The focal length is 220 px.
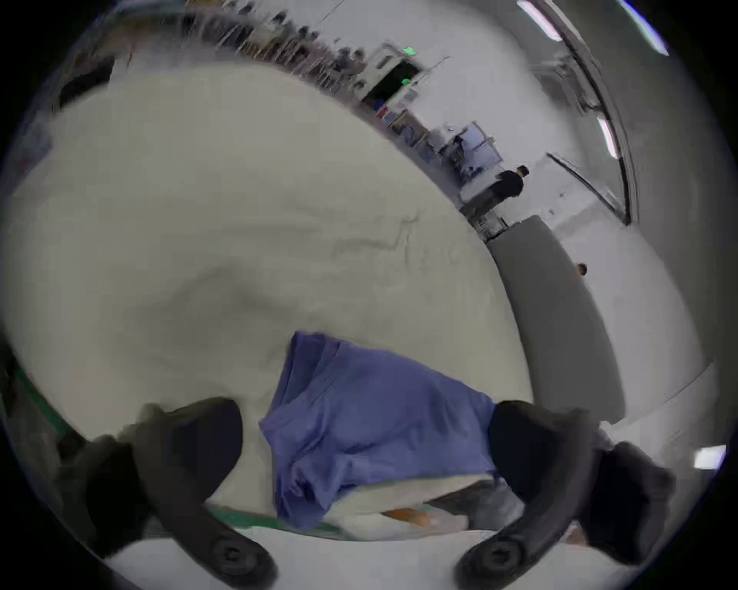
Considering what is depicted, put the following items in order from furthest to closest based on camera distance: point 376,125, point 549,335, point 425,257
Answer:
1. point 376,125
2. point 549,335
3. point 425,257

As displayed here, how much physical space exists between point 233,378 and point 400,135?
679.0cm

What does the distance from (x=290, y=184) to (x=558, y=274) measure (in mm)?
1412

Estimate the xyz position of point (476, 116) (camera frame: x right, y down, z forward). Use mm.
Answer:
(3328, -5583, 4695)

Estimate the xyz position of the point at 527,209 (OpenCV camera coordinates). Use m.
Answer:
(6.335, -3.468, 6.847)

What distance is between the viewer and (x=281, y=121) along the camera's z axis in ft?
1.317

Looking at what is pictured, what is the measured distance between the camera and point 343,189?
0.422 meters

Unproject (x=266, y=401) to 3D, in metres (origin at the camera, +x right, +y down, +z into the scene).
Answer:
(-0.092, 0.095, 0.167)

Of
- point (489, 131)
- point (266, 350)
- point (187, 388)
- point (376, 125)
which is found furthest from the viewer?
point (489, 131)

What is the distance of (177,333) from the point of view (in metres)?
0.137

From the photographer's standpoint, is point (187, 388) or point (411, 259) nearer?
point (187, 388)

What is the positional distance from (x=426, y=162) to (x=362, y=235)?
6.586 meters

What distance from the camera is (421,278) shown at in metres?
0.473

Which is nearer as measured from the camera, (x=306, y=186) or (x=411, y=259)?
(x=306, y=186)

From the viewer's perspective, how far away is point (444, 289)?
0.539 metres

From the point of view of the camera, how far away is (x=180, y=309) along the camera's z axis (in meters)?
0.147

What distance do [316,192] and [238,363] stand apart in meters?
0.313

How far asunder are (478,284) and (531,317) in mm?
557

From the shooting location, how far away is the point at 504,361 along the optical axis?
69.7 cm

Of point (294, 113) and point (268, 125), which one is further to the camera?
point (294, 113)

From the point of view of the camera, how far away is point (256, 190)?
264mm

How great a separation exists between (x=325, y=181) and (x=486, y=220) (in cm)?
738.3

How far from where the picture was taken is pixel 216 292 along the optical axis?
0.177m
